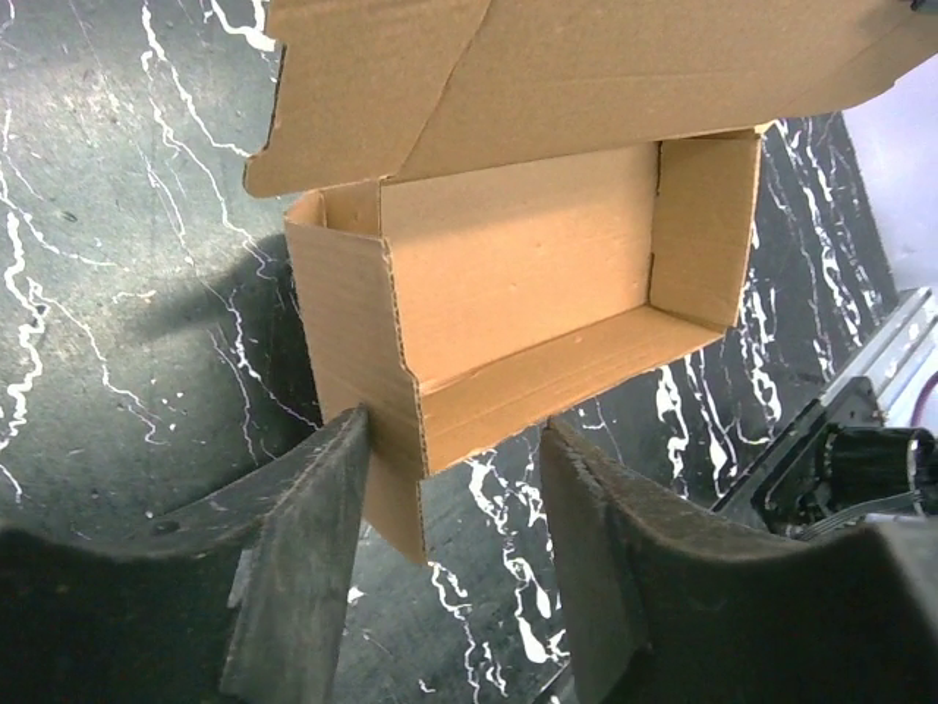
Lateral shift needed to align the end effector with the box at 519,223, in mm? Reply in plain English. Maybe 27 millimeters to the right.
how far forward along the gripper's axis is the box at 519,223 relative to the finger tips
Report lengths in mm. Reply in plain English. 119 millimeters ahead.
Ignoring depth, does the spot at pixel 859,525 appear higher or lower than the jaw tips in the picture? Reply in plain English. In the picture, the spot at pixel 859,525 appears lower than the jaw tips.
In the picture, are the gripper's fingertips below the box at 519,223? Yes.
